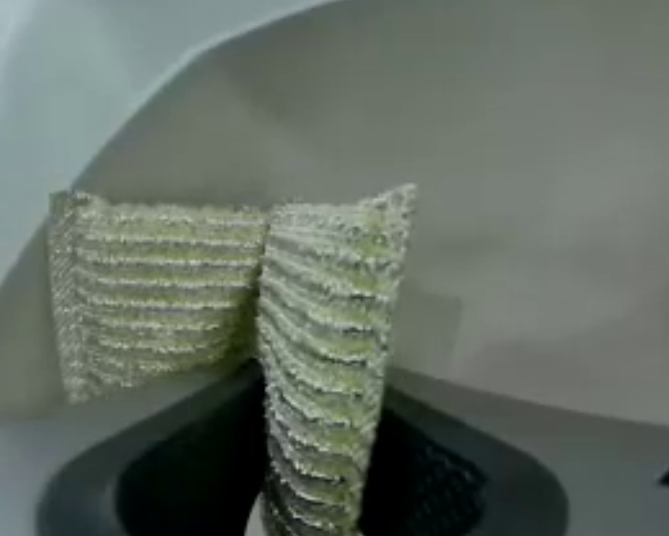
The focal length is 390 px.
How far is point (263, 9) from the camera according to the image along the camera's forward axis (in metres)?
0.160

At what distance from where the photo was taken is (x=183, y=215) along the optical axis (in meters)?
0.099

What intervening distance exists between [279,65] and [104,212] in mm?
63

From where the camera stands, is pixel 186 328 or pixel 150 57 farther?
pixel 150 57

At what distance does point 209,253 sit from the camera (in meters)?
0.101

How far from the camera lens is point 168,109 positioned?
0.277ft

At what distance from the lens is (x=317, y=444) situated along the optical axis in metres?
0.087

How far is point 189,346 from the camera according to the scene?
10.5 centimetres

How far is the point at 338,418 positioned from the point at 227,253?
0.049 meters

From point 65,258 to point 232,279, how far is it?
4.9 centimetres

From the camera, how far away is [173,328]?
0.104m

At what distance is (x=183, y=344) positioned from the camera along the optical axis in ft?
0.345

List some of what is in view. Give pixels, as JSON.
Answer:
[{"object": "scrubber", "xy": [258, 313]}]

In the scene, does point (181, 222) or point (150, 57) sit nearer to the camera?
point (181, 222)

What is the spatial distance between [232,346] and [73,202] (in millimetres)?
60

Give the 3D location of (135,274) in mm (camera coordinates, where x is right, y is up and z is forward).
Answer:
(-54, -3, 100)

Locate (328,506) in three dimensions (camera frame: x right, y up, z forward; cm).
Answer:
(-0.1, -5.7, 9.1)
